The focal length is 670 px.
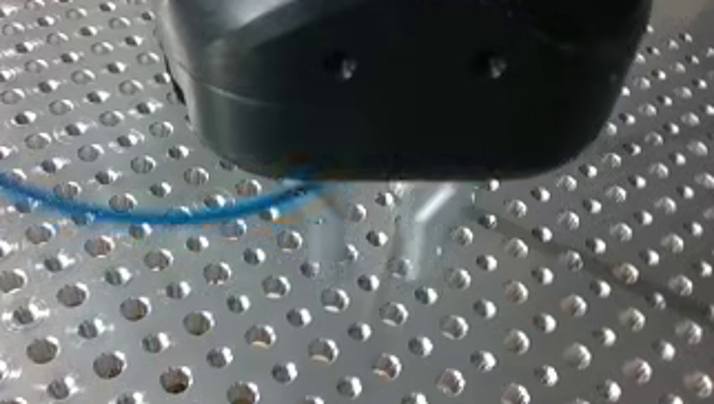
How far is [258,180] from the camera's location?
25.1 centimetres

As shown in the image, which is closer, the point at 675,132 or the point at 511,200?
the point at 511,200

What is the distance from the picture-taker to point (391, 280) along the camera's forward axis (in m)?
0.230

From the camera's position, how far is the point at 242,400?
198mm

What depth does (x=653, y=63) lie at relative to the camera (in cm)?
34.2

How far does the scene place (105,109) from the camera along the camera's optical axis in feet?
0.869

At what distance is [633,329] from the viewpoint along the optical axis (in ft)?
0.766

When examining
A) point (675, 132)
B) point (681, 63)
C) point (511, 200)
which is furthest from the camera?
point (681, 63)

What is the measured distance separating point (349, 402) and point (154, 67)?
16.9 centimetres

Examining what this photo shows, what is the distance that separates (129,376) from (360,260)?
0.084 meters

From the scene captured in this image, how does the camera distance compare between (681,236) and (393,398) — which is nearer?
(393,398)

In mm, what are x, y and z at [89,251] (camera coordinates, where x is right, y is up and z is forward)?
(-90, -17, 223)

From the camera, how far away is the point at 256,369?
0.201 meters

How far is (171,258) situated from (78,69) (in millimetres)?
108

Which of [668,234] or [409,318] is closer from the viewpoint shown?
[409,318]

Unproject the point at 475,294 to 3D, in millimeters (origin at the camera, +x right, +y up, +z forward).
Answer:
(40, -32, 232)

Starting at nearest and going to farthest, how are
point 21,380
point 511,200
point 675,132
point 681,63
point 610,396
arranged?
point 21,380 → point 610,396 → point 511,200 → point 675,132 → point 681,63

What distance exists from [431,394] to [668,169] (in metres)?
0.154

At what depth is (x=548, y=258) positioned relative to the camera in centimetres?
24.8

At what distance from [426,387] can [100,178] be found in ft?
0.452

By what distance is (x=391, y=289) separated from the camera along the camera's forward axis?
228mm

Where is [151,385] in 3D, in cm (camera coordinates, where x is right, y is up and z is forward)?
(-6.0, -5.4, 19.3)

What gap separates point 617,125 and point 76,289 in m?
0.232
